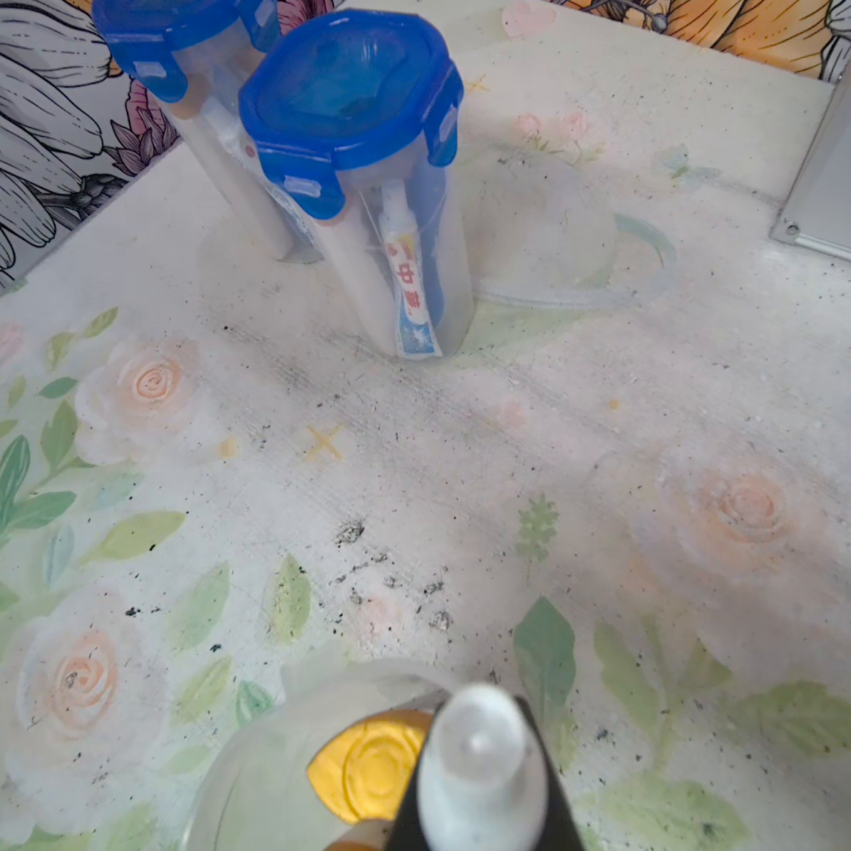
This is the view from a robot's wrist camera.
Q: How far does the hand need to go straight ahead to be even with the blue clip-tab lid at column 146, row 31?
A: 0.211 metres or so.
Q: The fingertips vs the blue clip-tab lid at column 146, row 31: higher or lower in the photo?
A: The fingertips are lower in the photo.
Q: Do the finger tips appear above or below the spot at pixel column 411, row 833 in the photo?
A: In the photo, the finger tips are above the spot at pixel column 411, row 833.
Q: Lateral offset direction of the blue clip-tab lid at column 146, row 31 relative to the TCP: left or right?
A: Left, I think.
